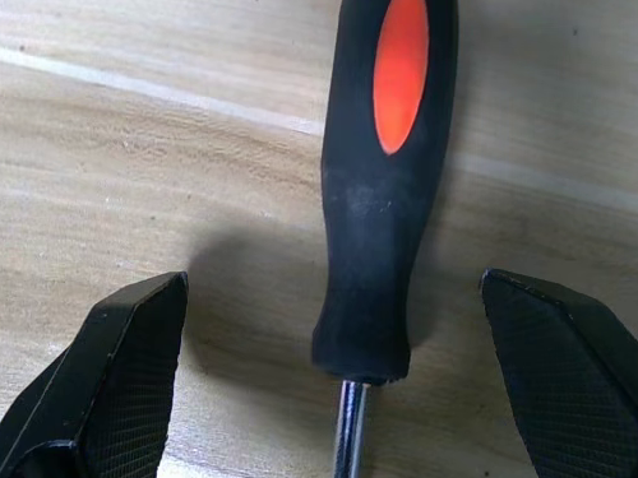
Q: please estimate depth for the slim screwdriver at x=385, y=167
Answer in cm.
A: Estimated at 9.6 cm.
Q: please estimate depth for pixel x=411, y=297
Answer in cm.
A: Estimated at 10.8 cm.
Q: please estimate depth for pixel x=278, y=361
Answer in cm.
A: Estimated at 10.4 cm.
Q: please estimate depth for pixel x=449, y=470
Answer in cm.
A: Estimated at 10.1 cm.
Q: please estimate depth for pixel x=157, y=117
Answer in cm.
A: Estimated at 11.5 cm.
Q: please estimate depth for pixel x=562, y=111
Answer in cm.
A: Estimated at 11.9 cm.
